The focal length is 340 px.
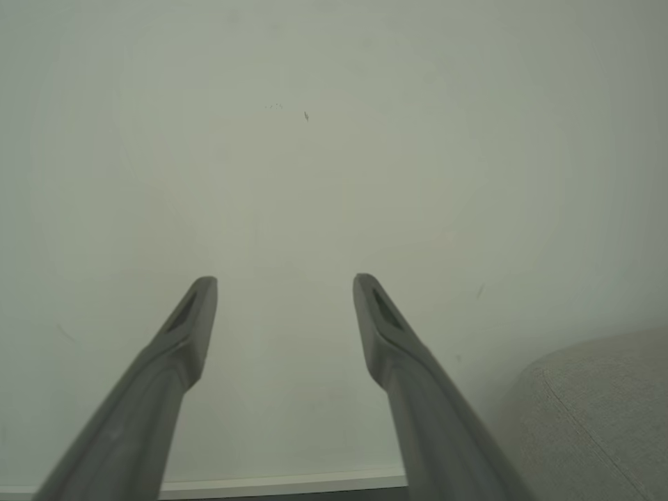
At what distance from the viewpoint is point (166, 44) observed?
364 mm

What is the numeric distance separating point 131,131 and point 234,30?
159mm

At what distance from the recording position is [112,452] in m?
0.05

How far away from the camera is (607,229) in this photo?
40.1 cm

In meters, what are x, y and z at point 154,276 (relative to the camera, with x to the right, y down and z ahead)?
(-0.231, 0.033, 0.419)

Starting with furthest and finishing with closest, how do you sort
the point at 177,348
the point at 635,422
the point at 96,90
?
the point at 96,90, the point at 635,422, the point at 177,348

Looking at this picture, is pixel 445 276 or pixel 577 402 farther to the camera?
pixel 445 276

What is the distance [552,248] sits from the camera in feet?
1.33

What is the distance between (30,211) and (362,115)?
0.43 metres

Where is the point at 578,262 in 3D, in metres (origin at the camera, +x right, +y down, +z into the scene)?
(0.275, 0.015, 0.409)

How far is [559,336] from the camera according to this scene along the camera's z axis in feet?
1.41

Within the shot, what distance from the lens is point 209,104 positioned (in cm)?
37.7

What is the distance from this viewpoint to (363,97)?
1.233ft

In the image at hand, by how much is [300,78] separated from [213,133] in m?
0.11

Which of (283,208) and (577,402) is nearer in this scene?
(577,402)

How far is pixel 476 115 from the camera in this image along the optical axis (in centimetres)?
37.9

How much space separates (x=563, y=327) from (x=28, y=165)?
2.245 feet

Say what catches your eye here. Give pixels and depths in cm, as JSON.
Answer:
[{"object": "pale wall", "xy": [298, 140], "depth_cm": 38.5}]
